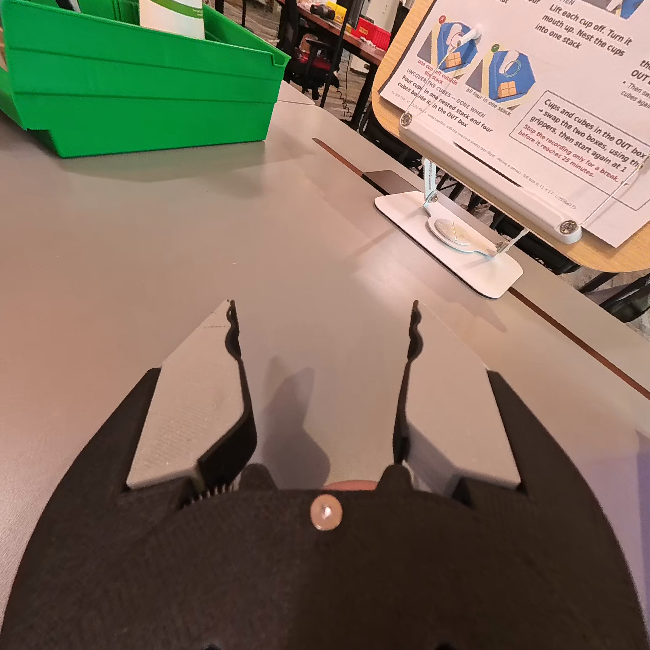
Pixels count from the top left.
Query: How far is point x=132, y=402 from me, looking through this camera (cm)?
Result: Approximately 7.5cm.
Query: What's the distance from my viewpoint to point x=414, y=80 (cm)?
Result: Approximately 29.3cm.
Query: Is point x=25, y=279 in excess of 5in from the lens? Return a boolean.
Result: True
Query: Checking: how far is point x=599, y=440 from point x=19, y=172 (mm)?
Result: Approximately 556mm.
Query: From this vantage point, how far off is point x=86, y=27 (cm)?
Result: Approximately 20.1cm.
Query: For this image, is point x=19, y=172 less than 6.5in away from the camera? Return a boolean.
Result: False
